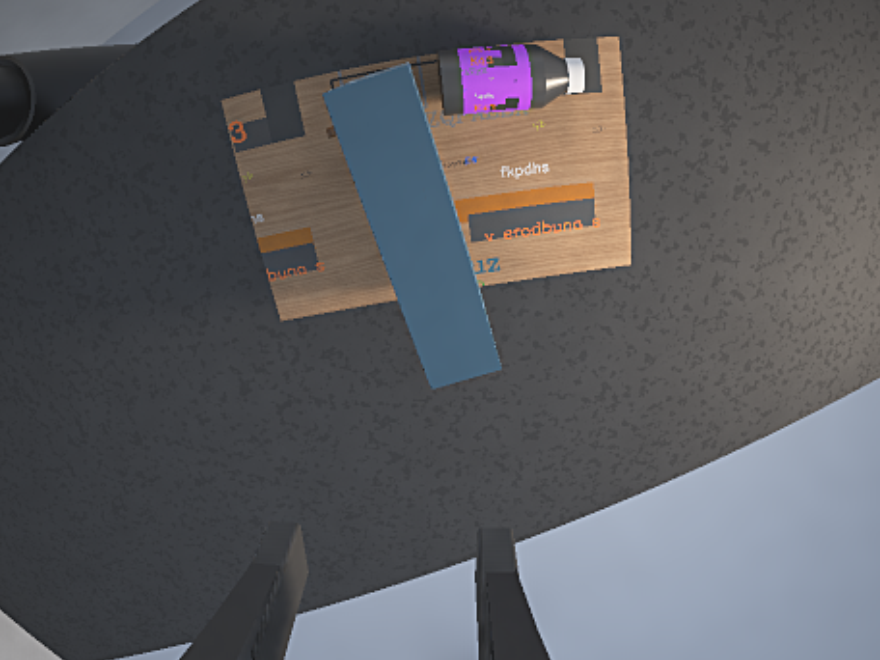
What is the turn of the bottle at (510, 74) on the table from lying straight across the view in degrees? approximately 6°
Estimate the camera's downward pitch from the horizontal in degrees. approximately 63°
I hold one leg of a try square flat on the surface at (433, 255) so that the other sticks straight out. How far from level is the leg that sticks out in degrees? approximately 90°
